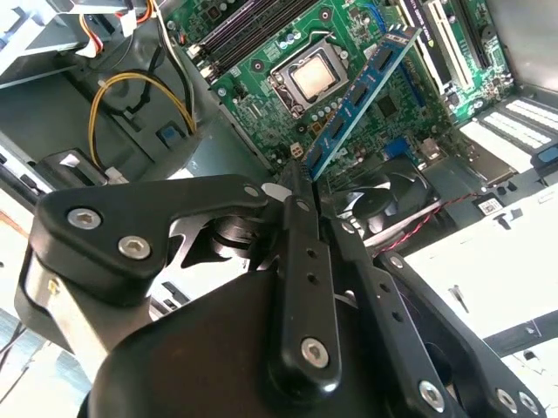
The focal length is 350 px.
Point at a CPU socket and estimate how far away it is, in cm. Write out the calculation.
Position in the image: (315, 73)
Edges: (280, 98), (338, 55)
Apparent span = sqrt((338 - 280)^2 + (98 - 55)^2) = 72 px
Physical span: about 6.6 cm
Distance from the camera = focal length * physical span / apparent span = 350 * 6.6 / 72 = 32.1 cm
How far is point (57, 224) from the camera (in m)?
0.070
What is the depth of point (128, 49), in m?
0.330
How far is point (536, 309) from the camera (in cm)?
49.7
